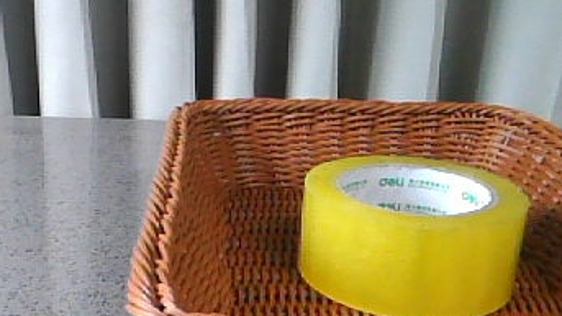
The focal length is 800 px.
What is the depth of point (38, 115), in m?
0.80
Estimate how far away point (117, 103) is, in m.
0.80
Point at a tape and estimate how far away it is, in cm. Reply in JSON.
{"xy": [407, 238], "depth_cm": 36.5}
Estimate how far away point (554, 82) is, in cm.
75.2
